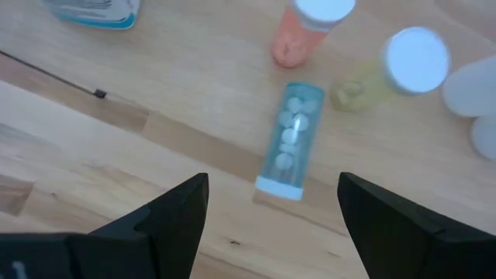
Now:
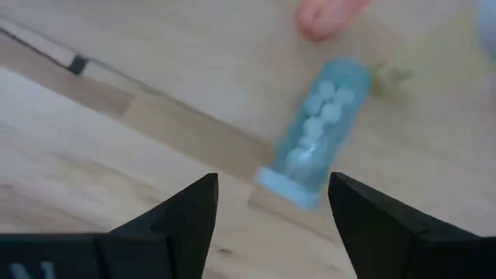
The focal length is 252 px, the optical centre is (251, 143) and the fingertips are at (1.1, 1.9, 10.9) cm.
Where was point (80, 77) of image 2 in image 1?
[105, 100]
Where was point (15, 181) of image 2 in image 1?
[60, 190]
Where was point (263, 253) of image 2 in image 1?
[269, 244]
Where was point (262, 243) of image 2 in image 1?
[268, 235]
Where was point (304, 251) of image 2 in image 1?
[305, 240]
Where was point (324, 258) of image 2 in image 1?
[322, 245]
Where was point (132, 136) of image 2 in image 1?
[150, 148]
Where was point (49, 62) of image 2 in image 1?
[78, 90]
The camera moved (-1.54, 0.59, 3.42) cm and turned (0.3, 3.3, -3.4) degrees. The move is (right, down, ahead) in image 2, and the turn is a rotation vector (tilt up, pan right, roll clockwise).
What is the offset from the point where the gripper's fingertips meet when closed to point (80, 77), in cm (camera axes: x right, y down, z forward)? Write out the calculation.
In image 1: (105, 100)
Lens distortion: small
Without the rotation = (105, 100) rotated by (-0.3, -3.3, 3.4) degrees = (88, 91)
Parallax in y = 91 − 77 = 14 px
Pixels from centre = 91 − 143 = -52 px
Depth = (focal length × move down − pixels from centre × move ahead) ÷ parallax = (252 × 0.59 − (-52) × 3.42) ÷ 14 = (148.68 − (-177.84)) ÷ 14 = 326.52 ÷ 14 = 23.3 cm
Right of the camera = (x − centre x) × depth ÷ focal length = (80 − 251) × 23.3 ÷ 252 = -15.8 cm
Down from the camera = (y − centre y) × depth ÷ focal length = (77 − 143) × 23.3 ÷ 252 = -6.1 cm
From the fingertips = (right, down, depth) − fingertips = (-15.8, -6.1, 23.3) − (1.1, 1.9, 10.9) = (-16.9, -8.0, 12.4) cm
Would the fingertips close on that exact spot? no
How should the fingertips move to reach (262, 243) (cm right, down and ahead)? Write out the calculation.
In image 1: (268, 235)
Lens distortion: small
Without the rotation = (268, 235) rotated by (-0.3, -3.3, 3.4) degrees = (248, 237)
Parallax in x = 248 − 262 = -14 px
Pixels from centre = 248 − 251 = -3 px
Depth = (focal length × move right − pixels from centre × move ahead) ÷ parallax = (252 × (-1.54) − (-3) × 3.42) ÷ (-14) = (-388.08 − (-10.26)) ÷ (-14) = -377.82 ÷ (-14) = 27.0 cm
Right of the camera = (x − centre x) × depth ÷ focal length = (262 − 251) × 27.0 ÷ 252 = 1.2 cm
Down from the camera = (y − centre y) × depth ÷ focal length = (243 − 143) × 27.0 ÷ 252 = 10.7 cm
From the fingertips = (right, down, depth) − fingertips = (1.2, 10.7, 27.0) − (1.1, 1.9, 10.9) = (0.1, 8.8, 16.1) cm
Would the fingertips close on that exact spot? no
